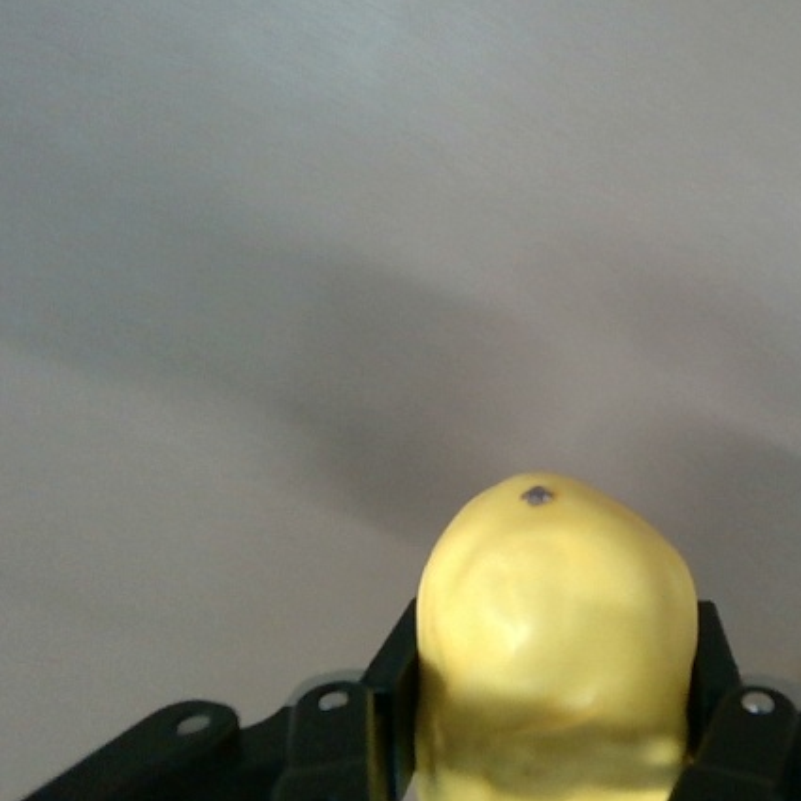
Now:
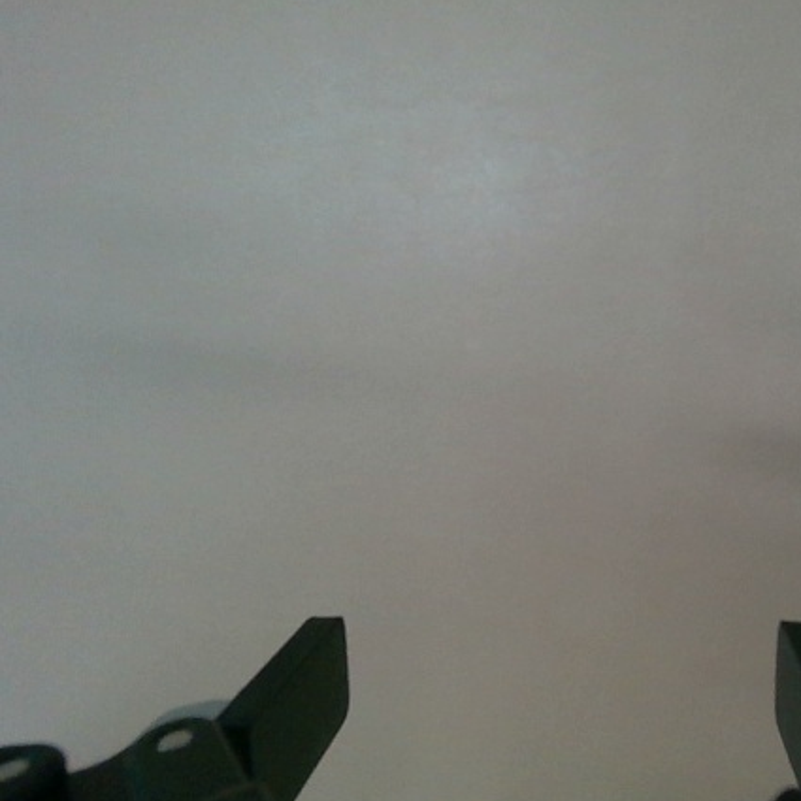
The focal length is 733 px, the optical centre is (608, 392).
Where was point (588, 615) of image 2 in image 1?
[45, 729]
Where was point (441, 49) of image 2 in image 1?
out of view
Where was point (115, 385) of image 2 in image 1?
out of view
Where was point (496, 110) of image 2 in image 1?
out of view
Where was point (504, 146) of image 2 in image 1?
out of view
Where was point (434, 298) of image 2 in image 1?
out of view
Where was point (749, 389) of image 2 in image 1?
[413, 432]
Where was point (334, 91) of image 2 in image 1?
out of view
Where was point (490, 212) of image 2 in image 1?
out of view
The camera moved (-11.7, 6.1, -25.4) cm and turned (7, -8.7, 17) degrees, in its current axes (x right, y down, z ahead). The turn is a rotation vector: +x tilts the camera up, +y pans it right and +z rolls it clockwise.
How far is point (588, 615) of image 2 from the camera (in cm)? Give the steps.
Match in image 1: (45, 729)
Lens distortion: small
Without the rotation = (45, 729) rotated by (-7, 8.7, -17) degrees = (298, 943)
Shift in y = 943 - 615 = 328 px
Pixels from centre = 943 - 392 = 551 px
Depth = (focal length * move down - pixels from centre * move ahead) / shift = (733 * 6.1 - 551 * (-25.4)) / 328 = (4471.3 - (-13995.4)) / 328 = 18466.7 / 328 = 56.3 cm
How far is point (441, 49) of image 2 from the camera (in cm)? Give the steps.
Match in image 1: out of view, so can't triangulate
Depth by eye: about 49.7 cm
